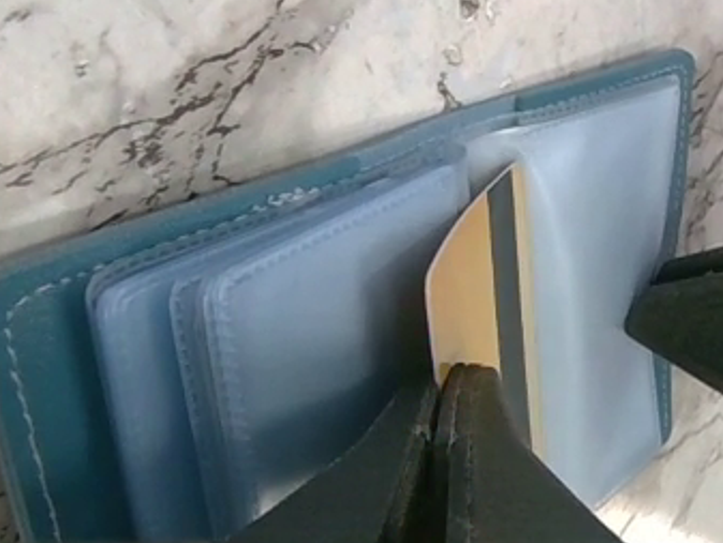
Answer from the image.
In the comparison between the spot at pixel (5,252) and the spot at pixel (430,69), the closer to the camera is the spot at pixel (5,252).
In the comparison between the spot at pixel (591,466) and the spot at pixel (234,3), the closer to the camera is the spot at pixel (234,3).
In the comparison between the spot at pixel (82,411) and the spot at pixel (666,119), the closer to the camera is the spot at pixel (82,411).
The spot at pixel (121,524) appears at a camera distance of 0.130 m.
